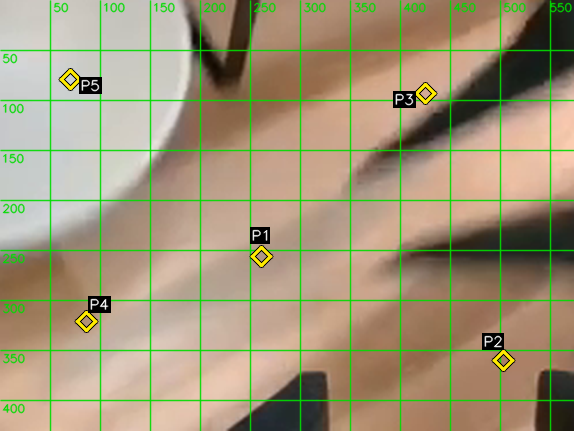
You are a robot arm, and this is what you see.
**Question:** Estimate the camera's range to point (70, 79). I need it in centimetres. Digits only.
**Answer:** 33.0

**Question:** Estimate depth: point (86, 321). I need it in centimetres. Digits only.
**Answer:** 31.2

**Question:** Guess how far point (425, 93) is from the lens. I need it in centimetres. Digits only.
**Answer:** 37.9

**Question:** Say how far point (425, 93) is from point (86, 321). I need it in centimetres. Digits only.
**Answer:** 19.6

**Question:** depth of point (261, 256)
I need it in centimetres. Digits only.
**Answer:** 33.4

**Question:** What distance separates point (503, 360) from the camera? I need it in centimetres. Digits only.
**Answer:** 33.2

